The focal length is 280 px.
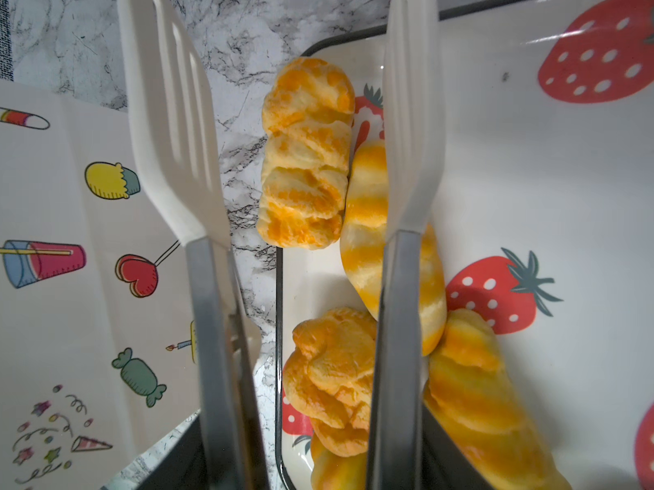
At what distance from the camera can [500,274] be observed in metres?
0.176

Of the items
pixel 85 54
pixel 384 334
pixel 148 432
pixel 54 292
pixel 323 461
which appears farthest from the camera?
pixel 85 54

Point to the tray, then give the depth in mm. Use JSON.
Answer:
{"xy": [532, 190], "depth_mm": 164}

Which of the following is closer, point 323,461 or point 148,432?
point 148,432

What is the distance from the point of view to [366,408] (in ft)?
0.582

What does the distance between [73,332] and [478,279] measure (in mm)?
243

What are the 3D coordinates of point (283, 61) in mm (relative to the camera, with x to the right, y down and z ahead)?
(-36, -142, 220)

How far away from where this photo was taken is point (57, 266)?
0.492 feet

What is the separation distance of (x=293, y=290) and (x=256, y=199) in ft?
0.278

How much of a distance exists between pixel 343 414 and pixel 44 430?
0.160 m

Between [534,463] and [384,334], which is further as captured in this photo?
[534,463]

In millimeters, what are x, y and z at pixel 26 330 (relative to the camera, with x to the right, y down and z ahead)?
(-152, 40, 135)

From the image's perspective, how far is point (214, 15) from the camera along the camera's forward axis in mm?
242

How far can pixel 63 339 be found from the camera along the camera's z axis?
0.479 feet

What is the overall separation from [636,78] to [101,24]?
483 mm

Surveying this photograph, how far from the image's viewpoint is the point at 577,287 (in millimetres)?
162

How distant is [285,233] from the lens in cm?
17.9

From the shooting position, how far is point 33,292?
140 millimetres
